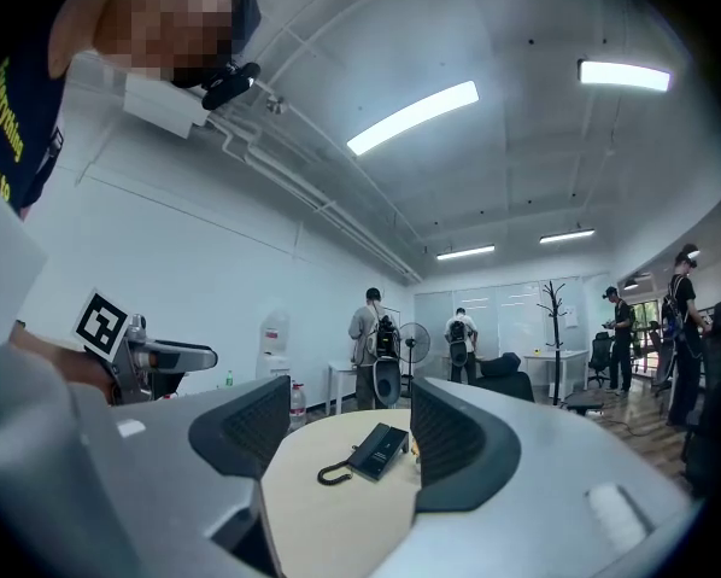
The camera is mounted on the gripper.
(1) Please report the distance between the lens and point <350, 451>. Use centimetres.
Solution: About 51 centimetres.
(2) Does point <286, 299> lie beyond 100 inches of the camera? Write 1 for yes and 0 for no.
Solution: 0
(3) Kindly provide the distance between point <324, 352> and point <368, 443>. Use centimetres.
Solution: Around 223 centimetres.
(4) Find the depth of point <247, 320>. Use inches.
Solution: Somewhere near 70 inches.
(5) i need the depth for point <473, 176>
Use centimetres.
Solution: I'd estimate 263 centimetres.
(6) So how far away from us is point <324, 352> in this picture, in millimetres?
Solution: Around 2603 millimetres.
